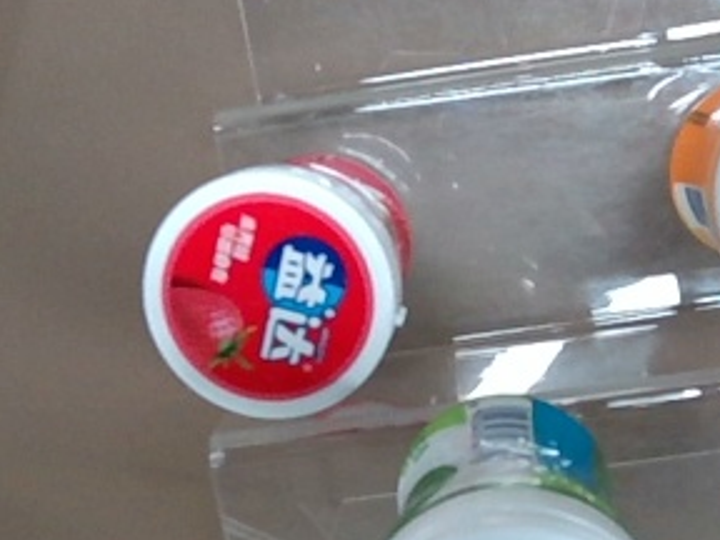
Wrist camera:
As far as I can tell, pixel (296, 261) is 20.9 centimeters from the camera.
Pixel (108, 231) sits 38.9 centimeters from the camera.
From the viewpoint of this photo, pixel (508, 108) is 35.9 centimeters away.
